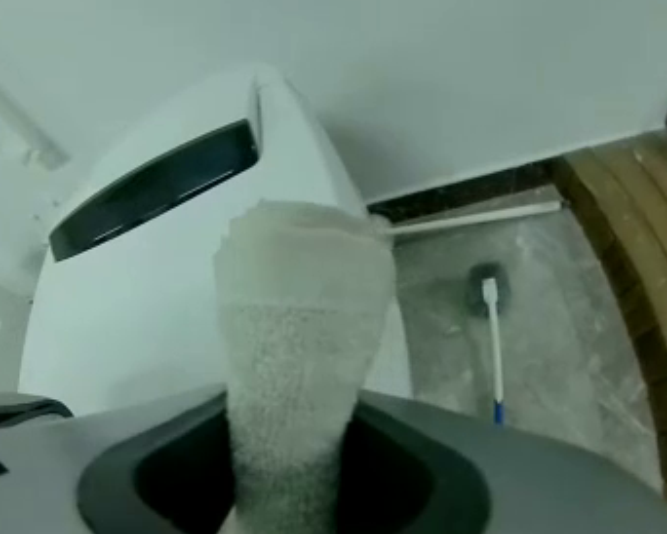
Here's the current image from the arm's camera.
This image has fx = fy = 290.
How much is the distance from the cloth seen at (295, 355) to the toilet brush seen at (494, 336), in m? About 0.541 m.
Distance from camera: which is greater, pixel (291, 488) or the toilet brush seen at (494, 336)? The toilet brush seen at (494, 336).
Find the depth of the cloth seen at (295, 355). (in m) About 0.075 m.
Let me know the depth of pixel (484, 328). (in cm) About 54.9 cm.
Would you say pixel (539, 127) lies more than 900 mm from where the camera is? No.
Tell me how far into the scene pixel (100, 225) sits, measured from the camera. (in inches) About 8.8 in.
